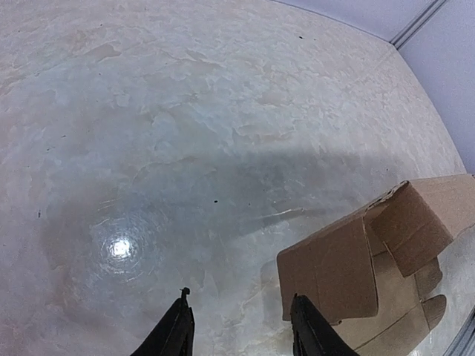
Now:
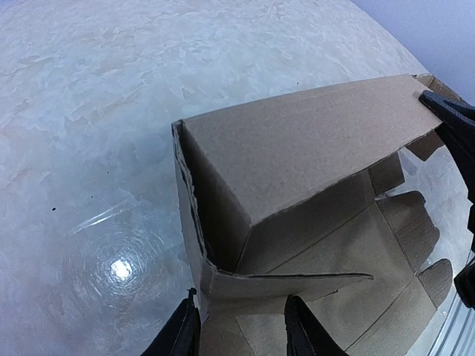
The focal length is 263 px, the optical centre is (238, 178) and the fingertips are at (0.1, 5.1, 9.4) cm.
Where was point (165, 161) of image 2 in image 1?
[305, 199]
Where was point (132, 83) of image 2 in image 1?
[286, 124]
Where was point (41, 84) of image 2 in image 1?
[211, 87]
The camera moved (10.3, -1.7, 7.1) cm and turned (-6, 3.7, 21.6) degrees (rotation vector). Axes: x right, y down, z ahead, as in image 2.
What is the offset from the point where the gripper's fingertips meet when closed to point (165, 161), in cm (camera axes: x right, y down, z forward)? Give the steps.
In image 1: (305, 199)
Lens distortion: small
With the camera's turn undone = (305, 199) rotated by (6, -3.7, -21.6) degrees = (286, 149)
Parallax in x = 286 − 165 = 121 px
Pixels from centre = 286 − 238 = 48 px
Depth = (focal length × move right − pixels from centre × move ahead) / parallax = (263 × 10.3 − 48 × 7.1) / 121 = (2708.9 − 340.8) / 121 = 2368.1 / 121 = 19.6 cm
Right of the camera ≈ -5.6 cm
Down from the camera ≈ -1.3 cm
Offset = (right, down, depth) − fingertips = (-5.6, -1.3, 19.6) − (0.1, 5.1, 9.4) = (-5.7, -6.4, 10.2) cm
Would closing now pinch that exact spot? no
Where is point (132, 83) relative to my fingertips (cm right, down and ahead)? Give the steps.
In image 1: (286, 124)
Lens distortion: too large to triangulate
Estimated depth ≈ 21.9 cm
Right of the camera ≈ -9.8 cm
Down from the camera ≈ -8.8 cm
Offset = (right, down, depth) − fingertips = (-9.8, -8.8, 21.9) − (0.1, 5.1, 9.4) = (-9.9, -13.9, 12.5) cm
Would closing now pinch that exact spot? no
